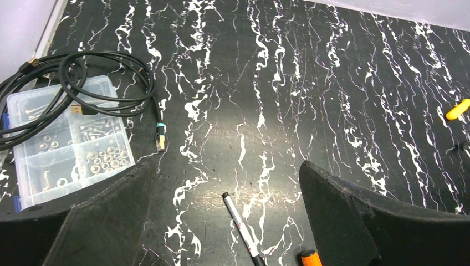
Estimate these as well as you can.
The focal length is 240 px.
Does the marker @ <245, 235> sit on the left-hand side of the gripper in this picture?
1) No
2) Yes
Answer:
1
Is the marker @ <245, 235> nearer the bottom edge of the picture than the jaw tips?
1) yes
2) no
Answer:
1
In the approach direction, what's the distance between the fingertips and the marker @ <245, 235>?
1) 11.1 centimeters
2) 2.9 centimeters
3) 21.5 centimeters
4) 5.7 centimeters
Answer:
2
